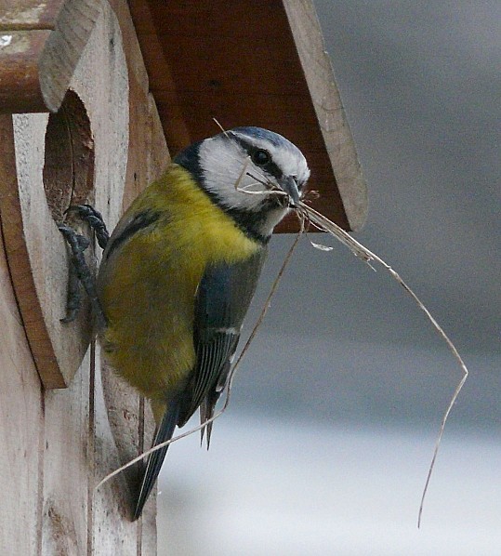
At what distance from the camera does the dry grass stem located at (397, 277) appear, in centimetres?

approximately 38.3 centimetres

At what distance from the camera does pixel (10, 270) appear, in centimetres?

approximately 36.6 centimetres

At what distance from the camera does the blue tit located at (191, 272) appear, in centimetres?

approximately 42.2 centimetres

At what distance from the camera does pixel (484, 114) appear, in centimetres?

approximately 56.2 centimetres

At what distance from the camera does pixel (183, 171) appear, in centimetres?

approximately 43.9 centimetres

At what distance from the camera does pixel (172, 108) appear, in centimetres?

approximately 49.1 centimetres

